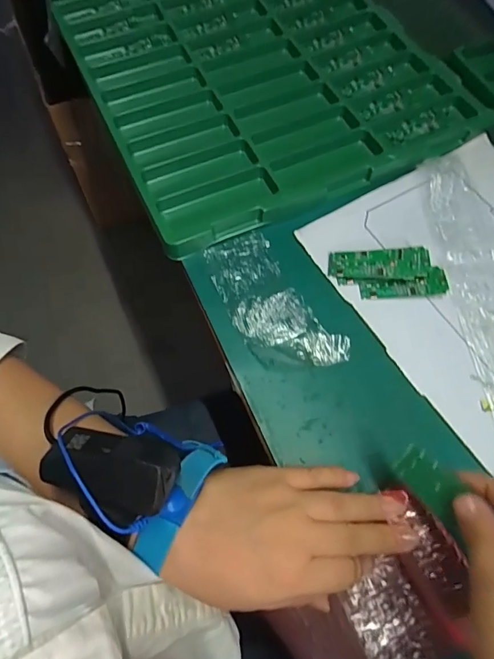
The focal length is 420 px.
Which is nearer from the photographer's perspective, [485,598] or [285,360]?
[485,598]

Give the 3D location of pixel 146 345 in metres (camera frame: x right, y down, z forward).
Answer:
(-0.360, 0.058, 1.498)

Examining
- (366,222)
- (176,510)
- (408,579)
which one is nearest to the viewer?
(176,510)

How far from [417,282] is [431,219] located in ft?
0.253

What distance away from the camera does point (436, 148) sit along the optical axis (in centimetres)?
42.5

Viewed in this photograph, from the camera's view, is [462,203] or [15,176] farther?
[15,176]

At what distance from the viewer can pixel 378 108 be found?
1.475ft

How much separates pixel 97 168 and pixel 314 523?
1.105m

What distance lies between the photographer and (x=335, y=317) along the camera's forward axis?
0.355 m

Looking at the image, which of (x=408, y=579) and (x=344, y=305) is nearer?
(x=408, y=579)

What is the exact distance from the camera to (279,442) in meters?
0.314

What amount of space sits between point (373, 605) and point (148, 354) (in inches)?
51.63

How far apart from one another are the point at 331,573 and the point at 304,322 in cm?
18.2

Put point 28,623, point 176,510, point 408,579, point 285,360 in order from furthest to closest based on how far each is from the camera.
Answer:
point 285,360 → point 408,579 → point 176,510 → point 28,623

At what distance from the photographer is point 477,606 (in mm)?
192

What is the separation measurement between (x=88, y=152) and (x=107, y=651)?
111.1 cm

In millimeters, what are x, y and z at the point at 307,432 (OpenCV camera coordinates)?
(46, 78, 318)

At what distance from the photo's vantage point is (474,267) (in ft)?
1.226

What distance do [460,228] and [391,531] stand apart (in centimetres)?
27.7

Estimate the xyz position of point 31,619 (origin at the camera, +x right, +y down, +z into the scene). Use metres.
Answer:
(-0.075, 0.101, 0.146)

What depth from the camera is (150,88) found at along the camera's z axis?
1.522ft

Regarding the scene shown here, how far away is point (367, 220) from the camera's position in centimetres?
39.3

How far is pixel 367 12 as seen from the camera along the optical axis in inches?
19.90
